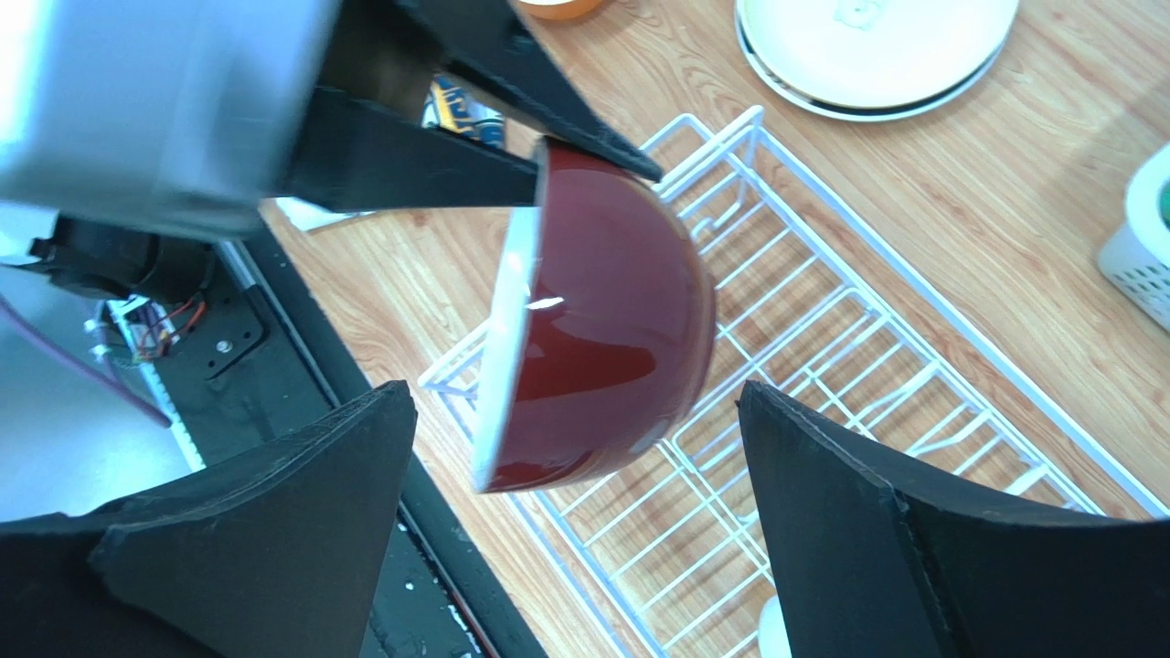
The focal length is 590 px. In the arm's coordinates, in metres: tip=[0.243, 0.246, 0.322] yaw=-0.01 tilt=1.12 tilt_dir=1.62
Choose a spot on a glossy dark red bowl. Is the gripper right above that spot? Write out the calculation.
Glossy dark red bowl: at (599, 345)
Spot straight below the gripper: (575, 394)
Offset right in the image ≈ 0.007 m
Offset up in the image ≈ 0.012 m
Image right, in the arm's axes = (cos(yaw), sin(yaw)) = (cos(-0.01), sin(-0.01)) = (1.000, -0.010)
Image up, in the arm's axes = (-sin(yaw), cos(yaw)) = (0.010, 1.000)
Move = offset right × image right + offset up × image up = 0.007 × (1.000, -0.010) + 0.012 × (0.010, 1.000) = (0.007, 0.012) m
New position = tip + move = (0.243, 0.246) + (0.007, 0.012) = (0.250, 0.258) m
Length of the move = √(0.007² + 0.012²) = 0.014 m
Lined up (within 0.02 m)? 0.014 < 0.02, so yes
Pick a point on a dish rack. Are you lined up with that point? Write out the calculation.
Dish rack: at (664, 558)
Spot straight below the gripper: (575, 394)
Offset right in the image ≈ 0.018 m
Offset up in the image ≈ -0.083 m
Image right, in the arm's axes = (cos(yaw), sin(yaw)) = (cos(-0.01), sin(-0.01)) = (1.000, -0.010)
Image up, in the arm's axes = (-sin(yaw), cos(yaw)) = (0.010, 1.000)
Move = offset right × image right + offset up × image up = 0.018 × (1.000, -0.010) + (-0.083) × (0.010, 1.000) = (0.017, -0.083) m
New position = tip + move = (0.243, 0.246) + (0.017, -0.083) = (0.260, 0.163) m
Length of the move = √(0.017² + (-0.083)²) = 0.085 m
Lined up (within 0.02 m)? 0.085 ≥ 0.02, so no
